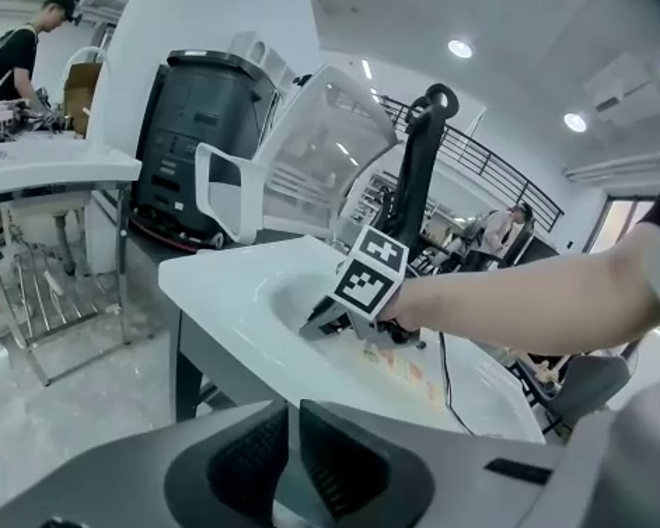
Q1. How far away from the viewer does pixel (332, 271) sit?
1) 30.8 cm 2) 44.0 cm
A1. 2) 44.0 cm

Q2. How big is the depth gap between pixel (432, 200) and pixel (345, 116)?
1) 477.0 cm 2) 297.6 cm 3) 185.7 cm 4) 115.8 cm
A2. 1) 477.0 cm

Q3. Give me the depth of pixel (421, 207).
1) 149.7 cm 2) 46.6 cm 3) 68.8 cm 4) 101.5 cm
A3. 3) 68.8 cm

Q4. Less than 34 cm between the lens and pixel (306, 126)?
1) Yes 2) No
A4. 2) No

Q5. I want to know how far pixel (370, 129) is from the camera.
1) 16.7 cm 2) 33.2 cm 3) 66.2 cm 4) 8.4 cm
A5. 3) 66.2 cm

Q6. Say the depth of pixel (112, 255).
1) 89.6 cm 2) 16.7 cm 3) 29.2 cm 4) 51.1 cm
A6. 1) 89.6 cm

